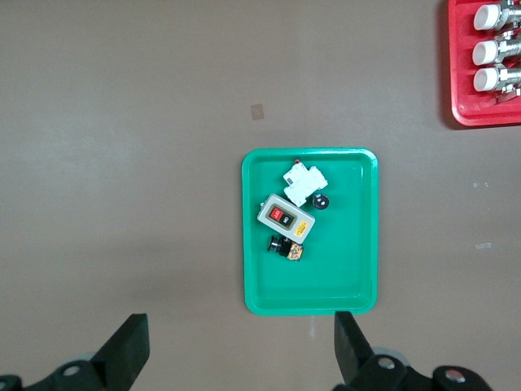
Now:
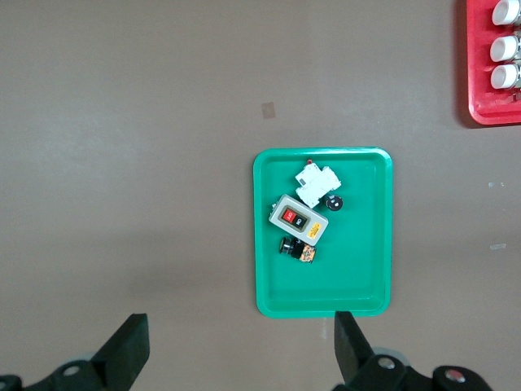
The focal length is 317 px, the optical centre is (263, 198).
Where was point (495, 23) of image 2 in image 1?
[476, 28]
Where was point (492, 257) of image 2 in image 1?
[477, 256]
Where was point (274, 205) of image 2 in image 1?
[262, 204]
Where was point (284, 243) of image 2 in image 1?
[272, 242]
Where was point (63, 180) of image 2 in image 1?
[57, 179]
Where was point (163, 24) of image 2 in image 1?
[155, 29]
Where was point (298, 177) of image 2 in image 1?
[285, 177]
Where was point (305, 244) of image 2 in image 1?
[293, 243]
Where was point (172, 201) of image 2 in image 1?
[163, 200]
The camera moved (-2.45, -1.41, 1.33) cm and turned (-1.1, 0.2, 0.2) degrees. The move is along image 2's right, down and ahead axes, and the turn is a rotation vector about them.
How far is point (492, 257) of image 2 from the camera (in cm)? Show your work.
In image 1: (477, 256)
Lens distortion: small
Corrected for the turn = (477, 256) rotated by (1.1, -0.2, -0.2) degrees = (475, 249)
Parallax in x = 475 − 492 = -17 px
Pixels from centre = 475 − 263 = 212 px
Depth = (focal length × move right − pixels from centre × move ahead) / parallax = (317 × (-2.45) − 212 × 1.33) / (-17) = (-776.65 − 281.96) / (-17) = -1058.61 / (-17) = 62.3 cm
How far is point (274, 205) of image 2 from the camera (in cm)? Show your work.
In image 1: (262, 204)
Lens distortion: small
Corrected for the turn = (262, 204) rotated by (1.1, -0.2, -0.2) degrees = (261, 198)
Parallax in x = 261 − 274 = -13 px
Pixels from centre = 261 − 263 = -2 px
Depth = (focal length × move right − pixels from centre × move ahead) / parallax = (317 × (-2.45) − (-2) × 1.33) / (-13) = (-776.65 − (-2.66)) / (-13) = -773.99 / (-13) = 59.5 cm
